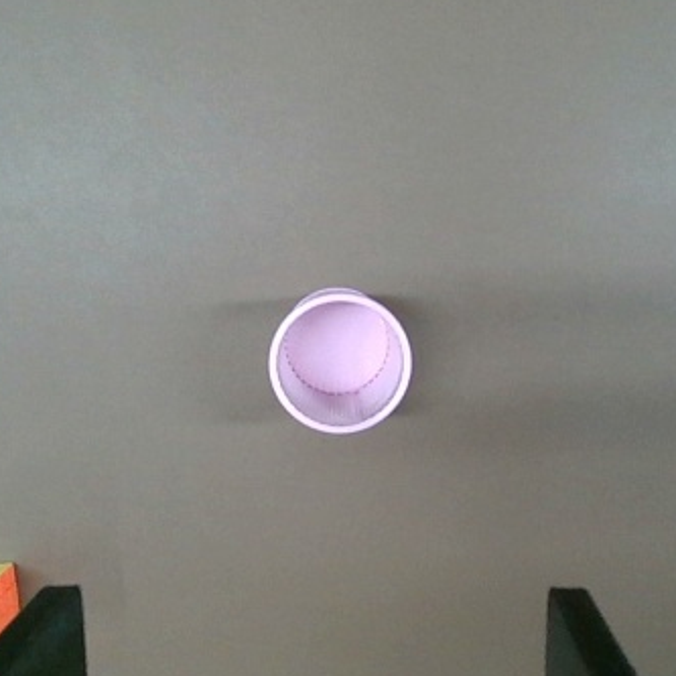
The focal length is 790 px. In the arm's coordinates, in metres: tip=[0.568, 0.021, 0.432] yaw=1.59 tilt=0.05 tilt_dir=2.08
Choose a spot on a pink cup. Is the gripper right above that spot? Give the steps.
Pink cup: pixel (340, 352)
Where the gripper would land: (329, 384)
Error right in the image ≈ 0.007 m
Error up in the image ≈ 0.025 m
Image right, in the arm's axes = (cos(yaw), sin(yaw)) = (cos(1.59), sin(1.59)) = (-0.019, 1.000)
Image up, in the arm's axes = (-sin(yaw), cos(yaw)) = (-1.000, -0.019)
Move = error right × image right + error up × image up = 0.007 × (-0.019, 1.000) + 0.025 × (-1.000, -0.019) = (-0.025, 0.007) m
Target = tip + move = (0.568, 0.021) + (-0.025, 0.007) = (0.543, 0.028) m
Distance to move = √((-0.025)² + 0.007²) = 0.026 m
Lined up (within 0.02 m)? 0.026 ≥ 0.02, so no
